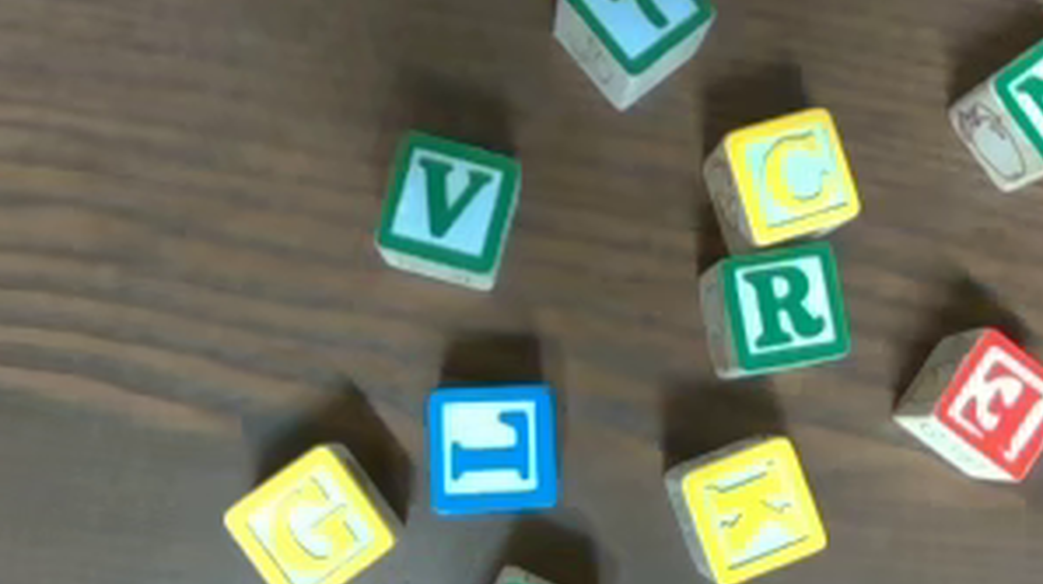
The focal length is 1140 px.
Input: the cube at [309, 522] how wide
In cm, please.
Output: I'd estimate 3.3 centimetres.
